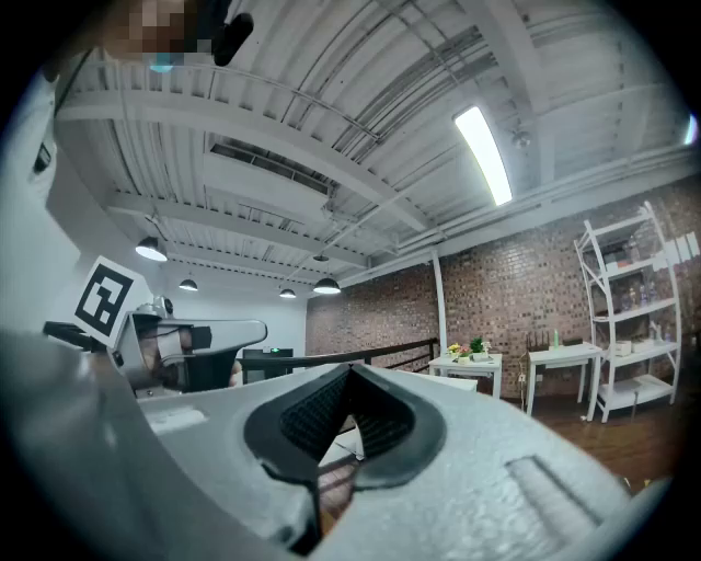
Which sits in front relative to the camera, the point at (344,165) or the point at (466,184)?
the point at (344,165)
Tell me how far into the scene the point at (354,255) sits, measured from the camera.
about 12.9 feet
Compare the depth of the point at (495,244) and the point at (229,306). Which is farther?
the point at (229,306)
Is the point at (447,184) less than 12 feet away from where the picture was taken? True or false?
true
Give me the depth of the point at (406,184).
about 6.5 feet
Taking depth into account, what's the distance between the point at (354,255) and the point at (344,165)?
about 8.1 feet
